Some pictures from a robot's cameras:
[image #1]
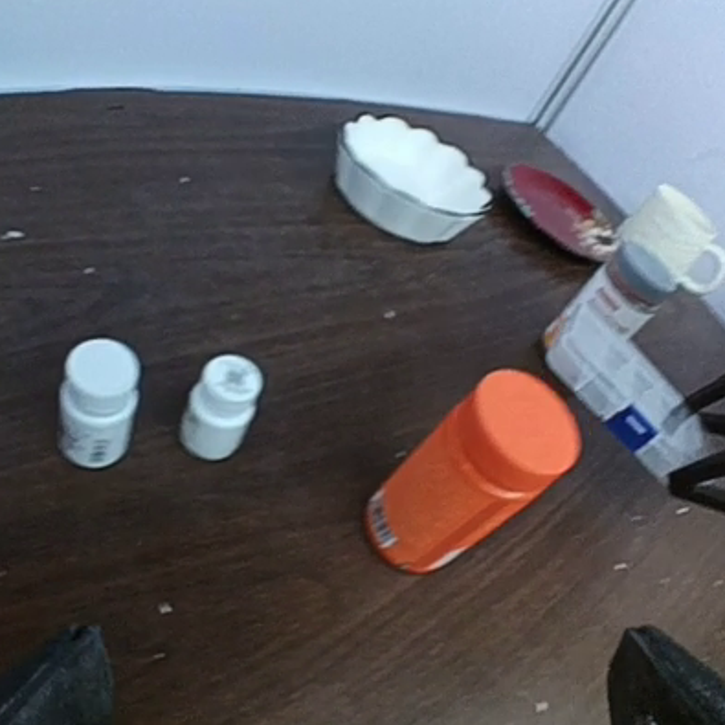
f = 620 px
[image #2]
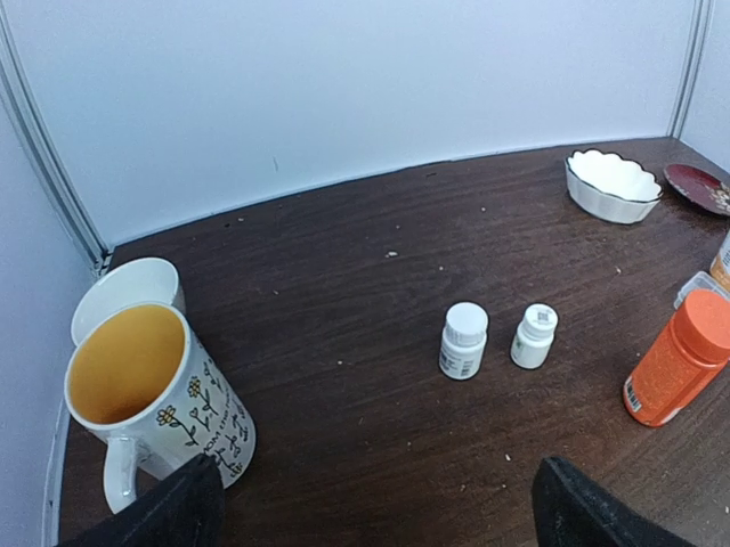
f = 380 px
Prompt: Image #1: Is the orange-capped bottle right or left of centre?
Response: Right.

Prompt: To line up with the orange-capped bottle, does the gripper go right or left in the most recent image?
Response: Right.

